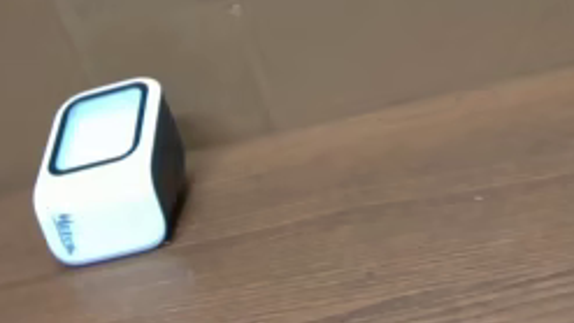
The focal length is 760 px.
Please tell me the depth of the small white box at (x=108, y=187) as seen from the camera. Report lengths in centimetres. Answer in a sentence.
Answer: The camera sees the small white box at (x=108, y=187) at a depth of 52 cm.
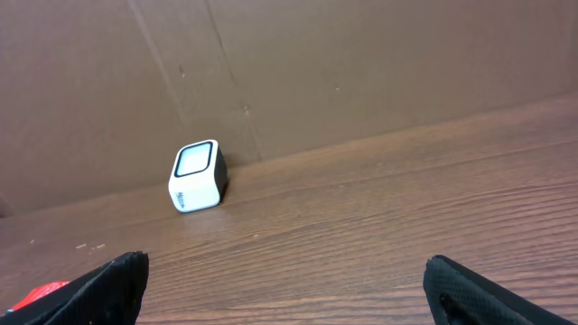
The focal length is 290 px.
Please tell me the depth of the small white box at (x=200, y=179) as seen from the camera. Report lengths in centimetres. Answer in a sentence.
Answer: The camera sees the small white box at (x=200, y=179) at a depth of 52 cm.
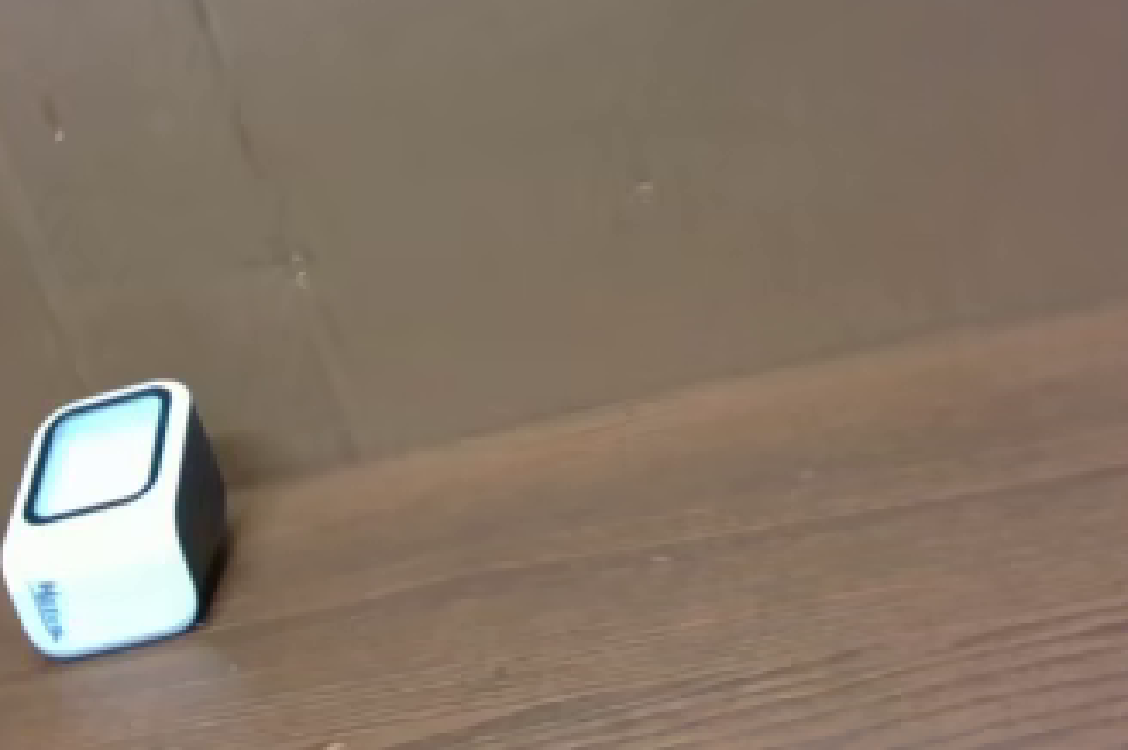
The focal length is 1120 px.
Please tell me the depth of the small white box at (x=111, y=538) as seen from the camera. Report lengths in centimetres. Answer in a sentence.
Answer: The camera sees the small white box at (x=111, y=538) at a depth of 52 cm.
